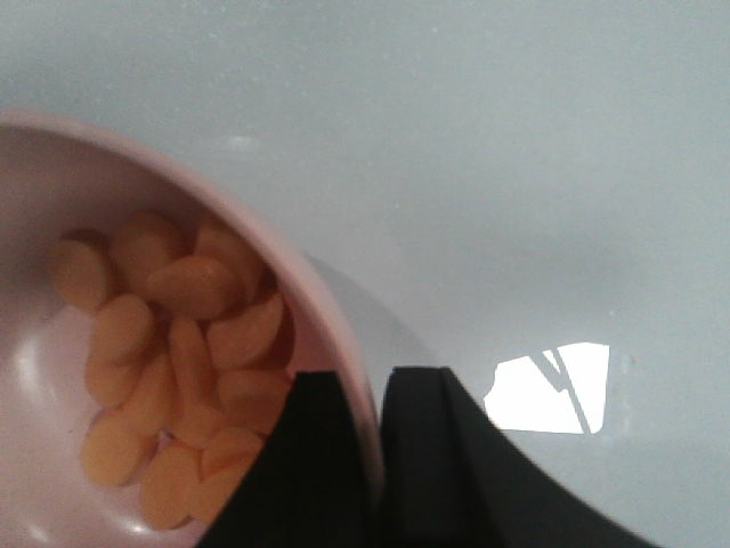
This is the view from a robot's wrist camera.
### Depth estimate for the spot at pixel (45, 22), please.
5.9 inches

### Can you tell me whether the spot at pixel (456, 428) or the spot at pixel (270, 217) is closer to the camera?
the spot at pixel (456, 428)

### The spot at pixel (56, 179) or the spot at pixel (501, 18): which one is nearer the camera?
the spot at pixel (56, 179)

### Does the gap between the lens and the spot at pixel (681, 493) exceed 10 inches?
no

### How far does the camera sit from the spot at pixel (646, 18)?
5.4 inches

